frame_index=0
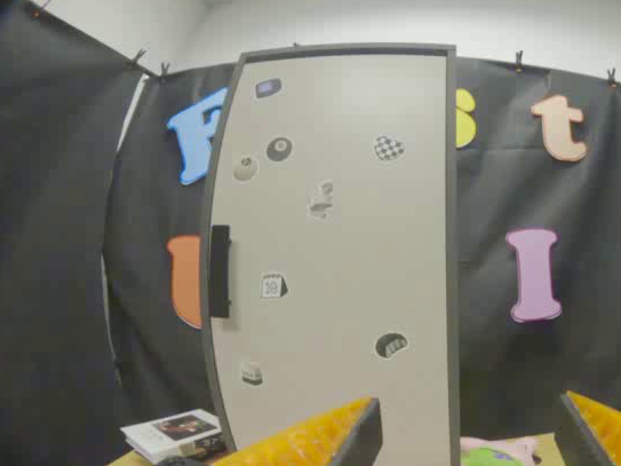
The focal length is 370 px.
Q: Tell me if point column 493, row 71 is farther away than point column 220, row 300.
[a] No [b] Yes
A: [b] Yes
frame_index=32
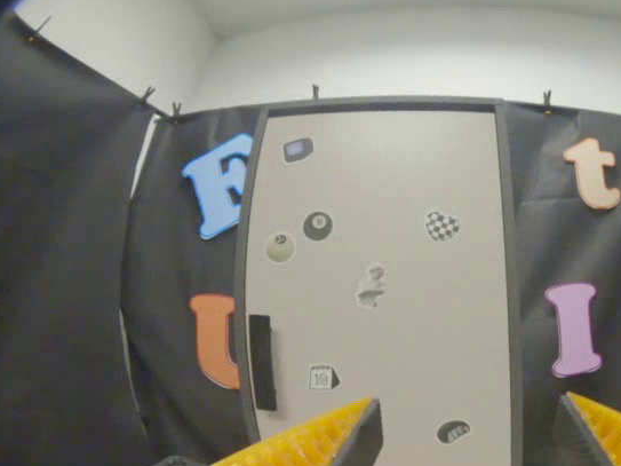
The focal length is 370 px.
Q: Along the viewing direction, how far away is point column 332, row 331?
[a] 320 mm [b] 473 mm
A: [b] 473 mm
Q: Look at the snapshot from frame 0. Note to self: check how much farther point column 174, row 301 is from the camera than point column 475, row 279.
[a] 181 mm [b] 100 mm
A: [a] 181 mm
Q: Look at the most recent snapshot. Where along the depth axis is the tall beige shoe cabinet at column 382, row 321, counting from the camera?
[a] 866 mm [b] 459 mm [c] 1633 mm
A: [b] 459 mm
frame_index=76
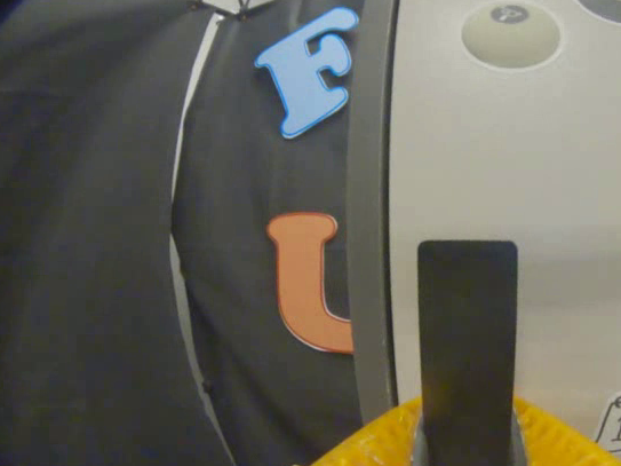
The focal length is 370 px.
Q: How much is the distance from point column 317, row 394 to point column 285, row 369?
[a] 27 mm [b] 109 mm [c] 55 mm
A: [b] 109 mm
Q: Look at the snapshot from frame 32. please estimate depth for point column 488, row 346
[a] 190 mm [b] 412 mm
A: [b] 412 mm
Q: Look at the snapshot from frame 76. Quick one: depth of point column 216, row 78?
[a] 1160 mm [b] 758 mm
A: [a] 1160 mm
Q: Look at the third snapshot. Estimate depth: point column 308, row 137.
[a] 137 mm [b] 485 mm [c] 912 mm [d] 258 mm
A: [c] 912 mm
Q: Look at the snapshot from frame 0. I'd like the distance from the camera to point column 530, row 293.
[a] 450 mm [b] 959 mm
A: [b] 959 mm
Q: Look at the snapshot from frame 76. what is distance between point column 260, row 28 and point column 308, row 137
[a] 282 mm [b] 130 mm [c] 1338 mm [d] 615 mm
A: [d] 615 mm
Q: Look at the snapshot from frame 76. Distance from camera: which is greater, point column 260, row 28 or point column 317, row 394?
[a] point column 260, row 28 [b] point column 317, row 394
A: [a] point column 260, row 28
